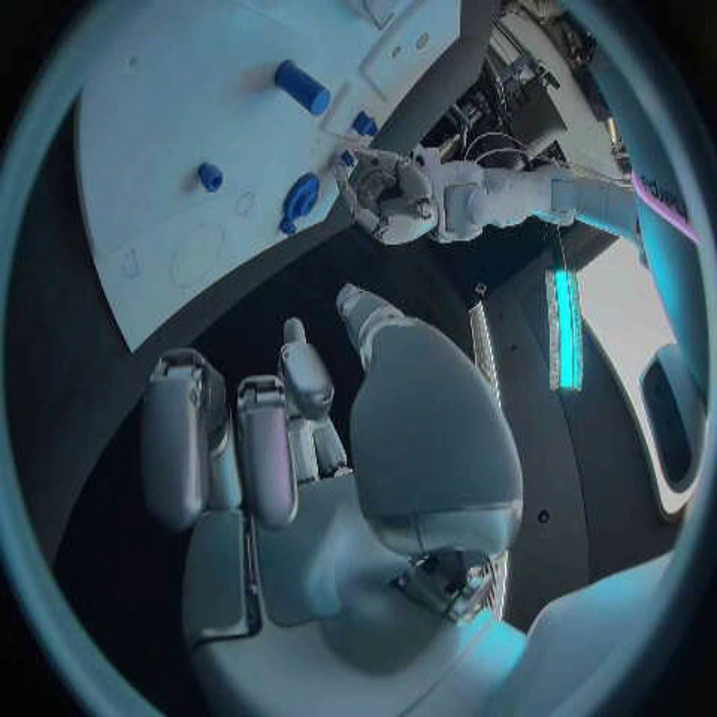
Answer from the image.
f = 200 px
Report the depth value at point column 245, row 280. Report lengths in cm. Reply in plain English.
About 29 centimetres from the camera.

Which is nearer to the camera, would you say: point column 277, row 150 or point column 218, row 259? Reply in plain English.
Point column 277, row 150, by the look of it.

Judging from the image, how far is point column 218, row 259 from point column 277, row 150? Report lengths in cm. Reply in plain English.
roughly 11 centimetres

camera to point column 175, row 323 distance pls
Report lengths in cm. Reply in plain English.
Point column 175, row 323 sits about 19 centimetres away.

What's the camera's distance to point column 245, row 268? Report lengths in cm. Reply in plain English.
The depth is 27 centimetres.

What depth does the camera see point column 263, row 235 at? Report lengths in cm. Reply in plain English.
Roughly 24 centimetres.

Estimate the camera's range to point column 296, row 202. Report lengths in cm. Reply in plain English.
Close to 23 centimetres.

